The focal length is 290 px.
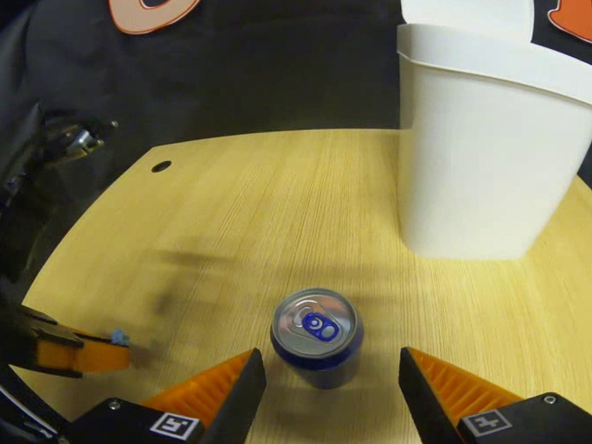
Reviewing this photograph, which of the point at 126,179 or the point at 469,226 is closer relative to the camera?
the point at 469,226

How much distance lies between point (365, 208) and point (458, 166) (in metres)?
0.211

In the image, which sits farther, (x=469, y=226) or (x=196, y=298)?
(x=196, y=298)

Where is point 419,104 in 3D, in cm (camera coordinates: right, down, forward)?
(10.9, -12.4, 21.7)

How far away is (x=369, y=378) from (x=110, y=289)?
17.14 inches

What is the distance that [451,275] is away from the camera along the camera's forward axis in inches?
12.46

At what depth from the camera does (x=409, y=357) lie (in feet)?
0.411

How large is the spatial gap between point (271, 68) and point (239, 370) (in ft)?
2.090

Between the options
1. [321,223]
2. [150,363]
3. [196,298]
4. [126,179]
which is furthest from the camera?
[126,179]

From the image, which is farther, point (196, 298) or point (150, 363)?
point (196, 298)

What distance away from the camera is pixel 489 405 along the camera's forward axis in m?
0.066

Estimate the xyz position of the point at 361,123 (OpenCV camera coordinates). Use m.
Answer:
(0.154, -0.276, 0.640)

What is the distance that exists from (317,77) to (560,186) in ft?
1.755

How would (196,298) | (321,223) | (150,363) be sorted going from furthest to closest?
(321,223), (196,298), (150,363)

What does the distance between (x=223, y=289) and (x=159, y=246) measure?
0.595 ft

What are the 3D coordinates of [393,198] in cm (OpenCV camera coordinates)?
(16.2, -4.6, 44.8)

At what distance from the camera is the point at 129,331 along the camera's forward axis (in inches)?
12.98

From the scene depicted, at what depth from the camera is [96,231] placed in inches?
21.11

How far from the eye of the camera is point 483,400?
7.0 centimetres

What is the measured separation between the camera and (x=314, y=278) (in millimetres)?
353

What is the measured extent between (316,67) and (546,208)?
0.537 m

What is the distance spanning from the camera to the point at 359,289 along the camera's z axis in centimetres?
32.8

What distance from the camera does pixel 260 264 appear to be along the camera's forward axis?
0.387 m
